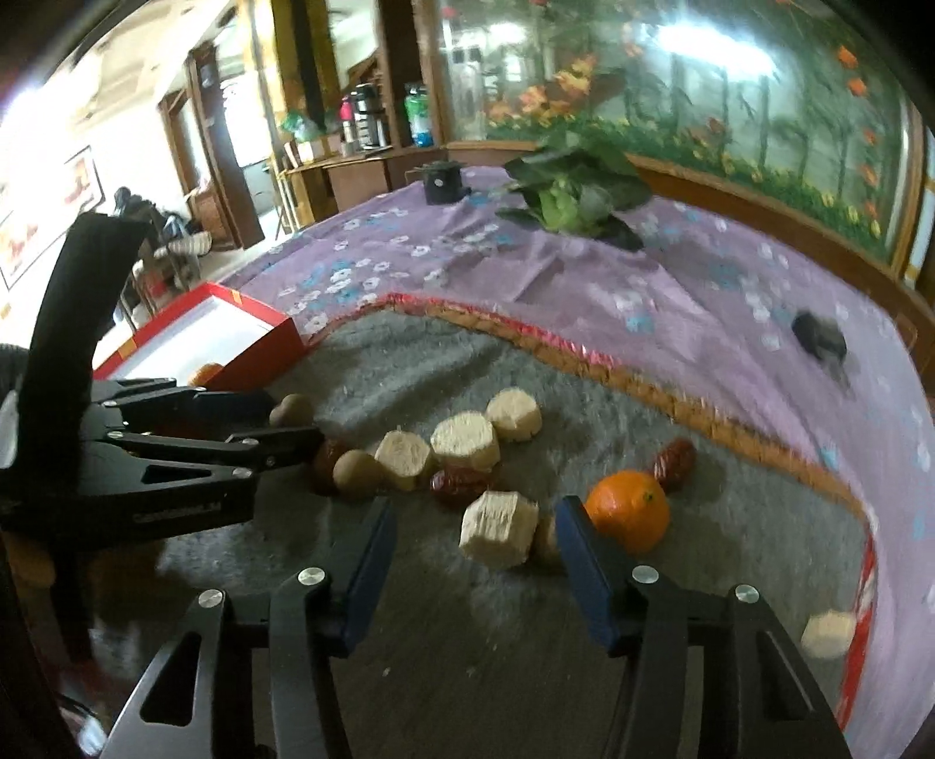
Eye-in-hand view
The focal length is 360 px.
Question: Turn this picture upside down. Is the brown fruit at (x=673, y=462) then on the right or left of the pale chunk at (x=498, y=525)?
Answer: Left.

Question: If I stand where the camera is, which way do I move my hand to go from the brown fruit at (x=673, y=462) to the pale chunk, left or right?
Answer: Left.

